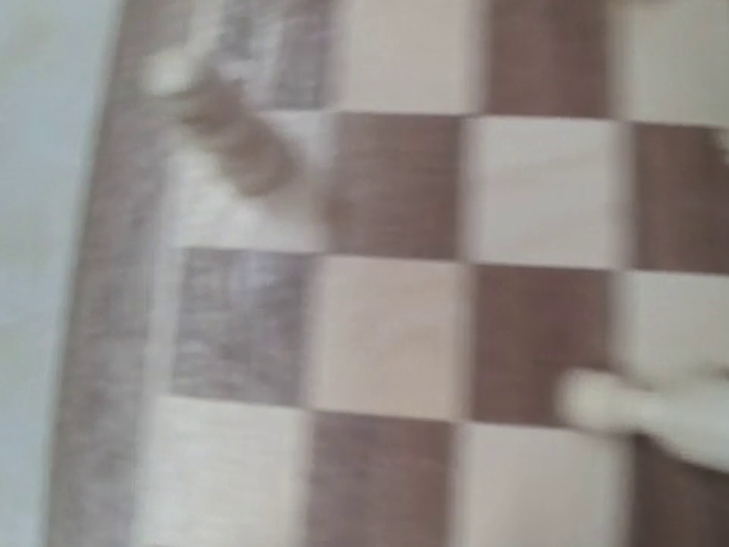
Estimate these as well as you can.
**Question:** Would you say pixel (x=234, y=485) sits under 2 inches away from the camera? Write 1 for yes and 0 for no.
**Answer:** 0

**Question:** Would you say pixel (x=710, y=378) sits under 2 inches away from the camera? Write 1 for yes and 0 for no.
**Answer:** 0

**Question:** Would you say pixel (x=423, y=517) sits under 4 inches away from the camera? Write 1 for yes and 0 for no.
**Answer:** 0

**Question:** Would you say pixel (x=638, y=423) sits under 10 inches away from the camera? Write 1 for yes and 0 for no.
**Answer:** 1

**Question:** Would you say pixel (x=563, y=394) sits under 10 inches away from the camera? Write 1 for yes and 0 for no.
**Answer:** 1

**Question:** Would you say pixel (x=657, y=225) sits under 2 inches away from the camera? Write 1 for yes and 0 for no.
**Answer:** 0

